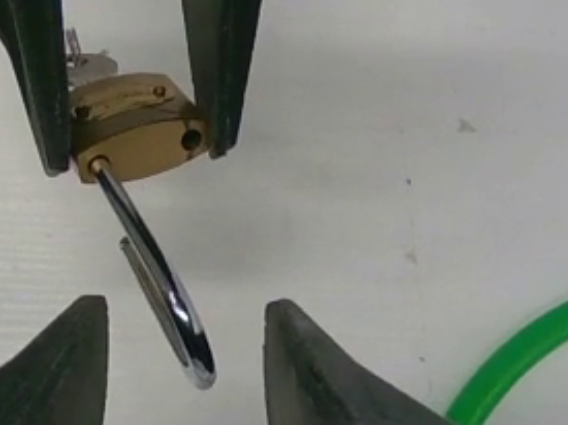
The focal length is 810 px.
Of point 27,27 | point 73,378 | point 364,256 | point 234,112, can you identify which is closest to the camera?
point 73,378

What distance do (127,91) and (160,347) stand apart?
11.9cm

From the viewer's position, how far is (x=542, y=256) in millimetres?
315

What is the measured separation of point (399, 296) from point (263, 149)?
0.073 metres

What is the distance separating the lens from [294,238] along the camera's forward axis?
0.295 metres

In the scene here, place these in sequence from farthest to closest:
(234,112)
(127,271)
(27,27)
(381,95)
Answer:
(381,95), (127,271), (234,112), (27,27)

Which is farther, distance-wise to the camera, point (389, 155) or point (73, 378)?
point (389, 155)

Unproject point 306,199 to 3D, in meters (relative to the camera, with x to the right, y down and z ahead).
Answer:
(0.008, -0.005, 0.302)

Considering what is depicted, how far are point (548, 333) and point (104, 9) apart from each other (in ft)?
0.669

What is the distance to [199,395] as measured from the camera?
0.268m

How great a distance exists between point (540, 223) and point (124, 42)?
6.82 inches

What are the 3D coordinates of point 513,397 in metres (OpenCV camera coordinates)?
(0.079, 0.065, 0.292)

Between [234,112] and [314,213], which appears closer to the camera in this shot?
[234,112]

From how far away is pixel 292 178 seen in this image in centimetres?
30.4

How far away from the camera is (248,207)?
0.971 ft

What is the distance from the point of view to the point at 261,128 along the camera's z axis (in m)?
0.309

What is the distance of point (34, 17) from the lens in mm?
141

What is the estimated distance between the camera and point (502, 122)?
0.333 metres

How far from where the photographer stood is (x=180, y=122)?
0.555 ft

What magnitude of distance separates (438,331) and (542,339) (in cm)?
3.5

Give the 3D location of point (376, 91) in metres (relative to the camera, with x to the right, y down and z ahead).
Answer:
(0.036, -0.048, 0.326)

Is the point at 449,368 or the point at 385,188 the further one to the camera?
the point at 385,188
